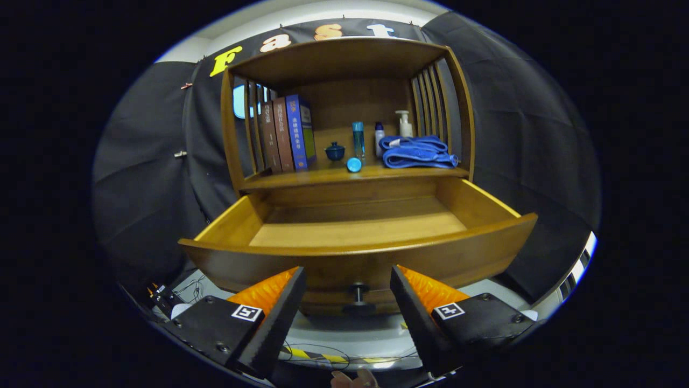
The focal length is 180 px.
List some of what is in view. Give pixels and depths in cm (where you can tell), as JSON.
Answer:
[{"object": "wooden drawer", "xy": [355, 253], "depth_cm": 15.6}, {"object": "countertop", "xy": [323, 177], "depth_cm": 39.4}, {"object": "folded blue towel", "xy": [417, 152], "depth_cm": 37.7}, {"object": "small blue lidded pot", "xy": [335, 152], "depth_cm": 56.3}, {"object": "tall blue bottle", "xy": [358, 139], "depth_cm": 55.4}, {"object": "small white bottle", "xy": [379, 137]}]

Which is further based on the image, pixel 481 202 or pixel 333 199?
pixel 333 199

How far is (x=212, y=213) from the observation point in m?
1.067

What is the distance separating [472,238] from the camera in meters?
0.150

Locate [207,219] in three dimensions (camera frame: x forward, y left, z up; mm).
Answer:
(1096, 1144, -172)

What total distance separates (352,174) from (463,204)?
266 mm

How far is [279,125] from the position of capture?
1.554 ft

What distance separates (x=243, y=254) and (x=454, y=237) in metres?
0.226

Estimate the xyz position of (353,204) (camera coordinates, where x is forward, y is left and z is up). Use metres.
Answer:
(0.508, -0.017, -0.011)

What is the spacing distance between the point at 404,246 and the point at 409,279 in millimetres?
42

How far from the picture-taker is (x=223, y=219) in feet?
0.925

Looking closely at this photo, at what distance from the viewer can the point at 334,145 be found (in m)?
0.577

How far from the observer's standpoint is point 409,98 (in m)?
0.543

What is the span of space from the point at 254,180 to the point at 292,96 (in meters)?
0.319

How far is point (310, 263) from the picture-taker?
164mm

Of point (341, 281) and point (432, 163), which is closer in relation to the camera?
point (341, 281)

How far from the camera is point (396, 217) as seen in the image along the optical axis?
0.420 metres
